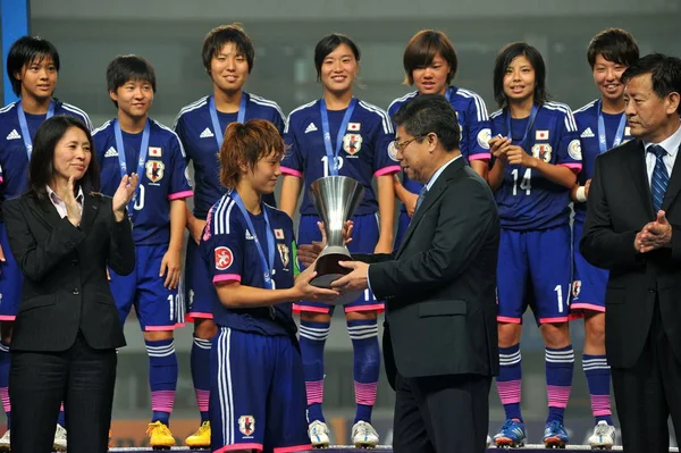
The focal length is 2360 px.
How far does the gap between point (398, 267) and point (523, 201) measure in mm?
3757

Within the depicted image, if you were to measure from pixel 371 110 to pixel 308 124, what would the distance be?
321 mm

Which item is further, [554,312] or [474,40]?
[474,40]

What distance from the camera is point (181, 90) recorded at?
18021 mm

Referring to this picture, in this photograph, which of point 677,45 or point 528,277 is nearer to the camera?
point 528,277

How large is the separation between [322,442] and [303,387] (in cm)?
230

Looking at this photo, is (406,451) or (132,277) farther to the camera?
(132,277)

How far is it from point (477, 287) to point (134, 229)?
3836mm

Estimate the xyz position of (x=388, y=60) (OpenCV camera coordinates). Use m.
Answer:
(0.37, -1.26, 17.91)

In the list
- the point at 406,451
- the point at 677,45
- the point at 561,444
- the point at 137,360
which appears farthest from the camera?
the point at 137,360

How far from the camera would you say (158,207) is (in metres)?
11.3

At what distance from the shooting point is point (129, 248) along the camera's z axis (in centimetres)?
835

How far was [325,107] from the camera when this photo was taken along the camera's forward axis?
38.0 ft

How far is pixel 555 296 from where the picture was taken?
11208 millimetres

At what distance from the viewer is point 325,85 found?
11.6 meters

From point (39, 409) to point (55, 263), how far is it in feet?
1.66

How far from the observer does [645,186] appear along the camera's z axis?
8057 mm

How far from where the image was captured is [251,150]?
838cm

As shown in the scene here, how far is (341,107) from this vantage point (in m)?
11.6

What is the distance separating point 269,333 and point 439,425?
0.98 meters

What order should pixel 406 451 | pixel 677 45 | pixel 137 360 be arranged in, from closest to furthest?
pixel 406 451, pixel 677 45, pixel 137 360

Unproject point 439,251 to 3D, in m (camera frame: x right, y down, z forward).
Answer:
(0.32, 0.08, 7.53)

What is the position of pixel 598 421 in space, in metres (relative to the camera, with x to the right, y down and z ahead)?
(1.21, 0.91, 11.06)
